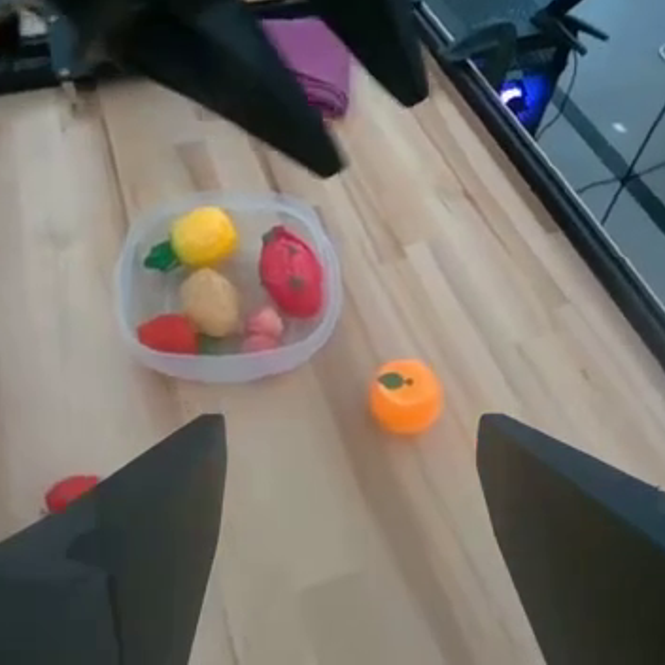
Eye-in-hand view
A grasp on the orange fruit requires a jaw opening of about 5.2 centimeters.
The estimated depth of the purple cloth from the camera is 65.8 centimeters.
The orange fruit sits 43.1 centimeters from the camera.
